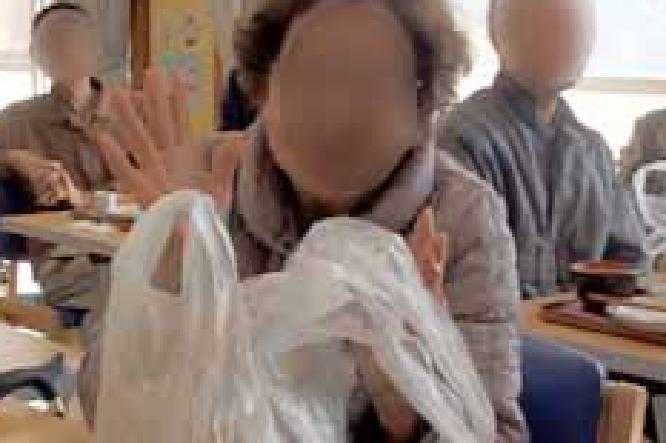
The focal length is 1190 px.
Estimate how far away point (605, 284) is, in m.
1.91
